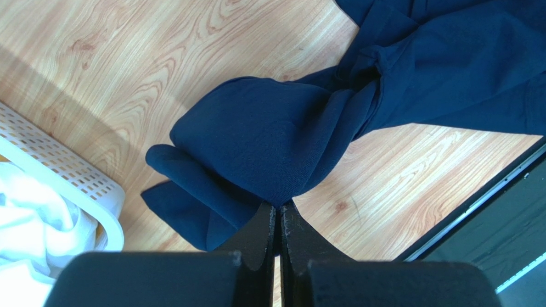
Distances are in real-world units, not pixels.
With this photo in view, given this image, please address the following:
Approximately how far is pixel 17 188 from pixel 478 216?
0.524m

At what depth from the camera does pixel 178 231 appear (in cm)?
35.5

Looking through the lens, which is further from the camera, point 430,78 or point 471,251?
point 471,251

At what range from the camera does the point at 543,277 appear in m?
0.410

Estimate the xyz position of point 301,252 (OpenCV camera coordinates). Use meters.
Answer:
(0.007, 0.025, 0.075)

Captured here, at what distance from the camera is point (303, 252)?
76 millimetres

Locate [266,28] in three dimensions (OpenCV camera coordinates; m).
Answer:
(-0.007, -0.134, 0.321)

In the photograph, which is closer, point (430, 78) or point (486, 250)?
point (430, 78)

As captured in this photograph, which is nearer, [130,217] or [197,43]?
[197,43]

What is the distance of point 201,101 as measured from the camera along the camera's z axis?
1.054ft

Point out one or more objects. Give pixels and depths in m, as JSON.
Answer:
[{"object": "white perforated plastic basket", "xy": [51, 169], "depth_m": 0.279}]

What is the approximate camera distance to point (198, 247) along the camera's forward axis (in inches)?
13.94

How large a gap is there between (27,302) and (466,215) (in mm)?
510

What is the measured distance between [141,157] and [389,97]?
0.291m

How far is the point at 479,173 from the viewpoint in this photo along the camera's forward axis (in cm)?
37.0

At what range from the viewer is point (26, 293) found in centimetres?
28.5

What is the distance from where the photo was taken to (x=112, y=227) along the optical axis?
0.897ft

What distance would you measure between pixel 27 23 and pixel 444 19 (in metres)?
0.434
